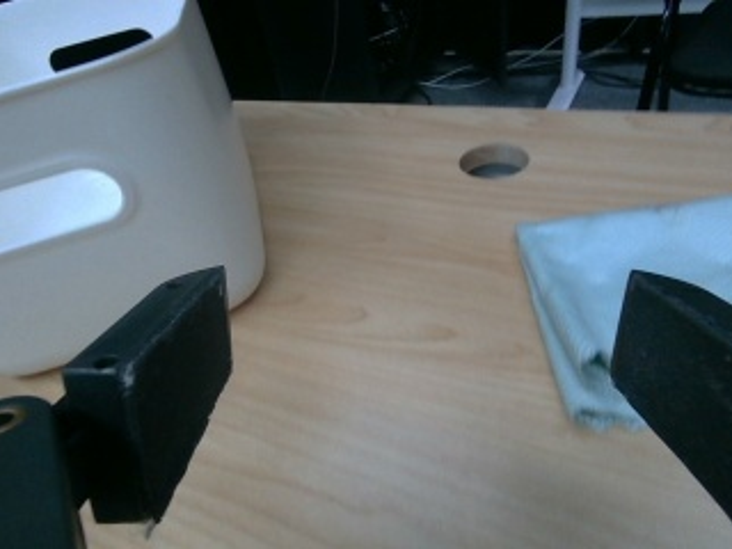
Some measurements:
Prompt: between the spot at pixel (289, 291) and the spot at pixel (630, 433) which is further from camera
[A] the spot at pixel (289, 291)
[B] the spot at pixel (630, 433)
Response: A

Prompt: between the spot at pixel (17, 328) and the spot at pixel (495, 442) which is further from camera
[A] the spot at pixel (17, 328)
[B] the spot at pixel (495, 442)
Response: A

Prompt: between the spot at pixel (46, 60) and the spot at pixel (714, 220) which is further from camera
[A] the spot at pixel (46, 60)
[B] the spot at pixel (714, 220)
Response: A

